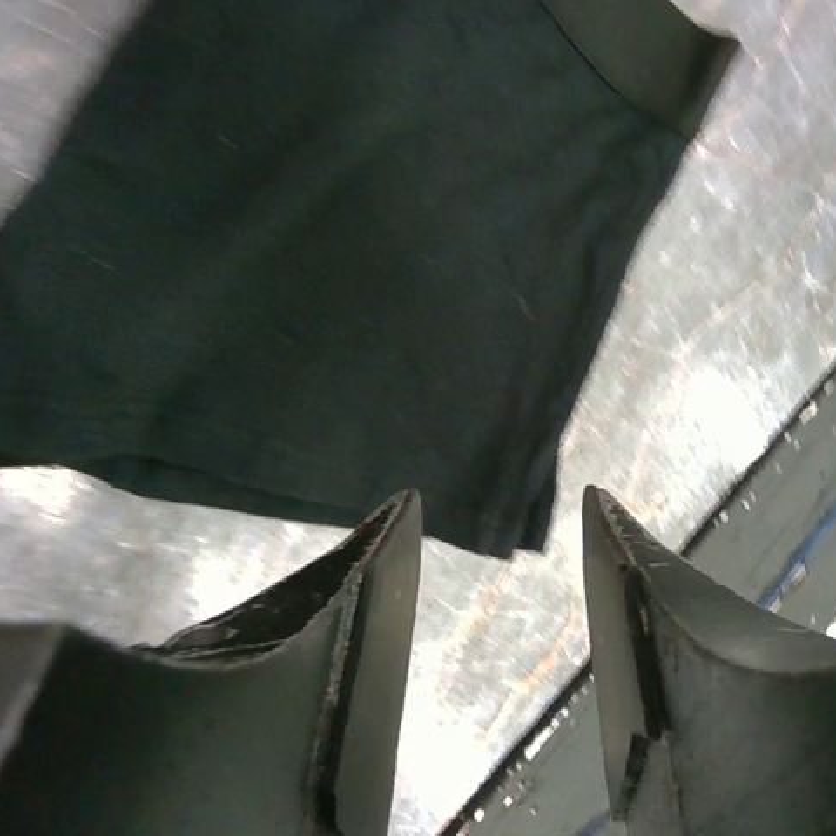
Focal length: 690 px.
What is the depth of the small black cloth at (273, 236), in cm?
22.3
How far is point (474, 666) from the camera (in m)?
0.273
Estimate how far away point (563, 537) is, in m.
0.284
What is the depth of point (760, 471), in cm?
33.3
